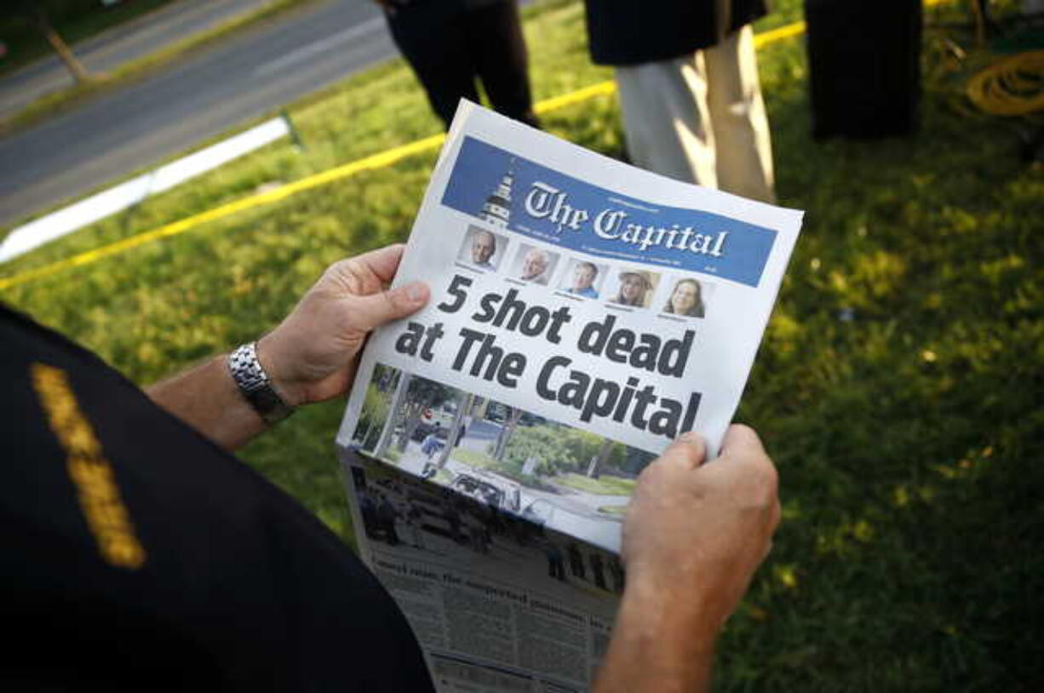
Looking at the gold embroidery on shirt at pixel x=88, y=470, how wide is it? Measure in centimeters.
2.0 centimetres
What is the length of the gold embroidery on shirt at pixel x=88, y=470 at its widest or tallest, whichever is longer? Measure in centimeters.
11.3 centimetres
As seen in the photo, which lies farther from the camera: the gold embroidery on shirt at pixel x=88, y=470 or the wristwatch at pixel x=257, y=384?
the wristwatch
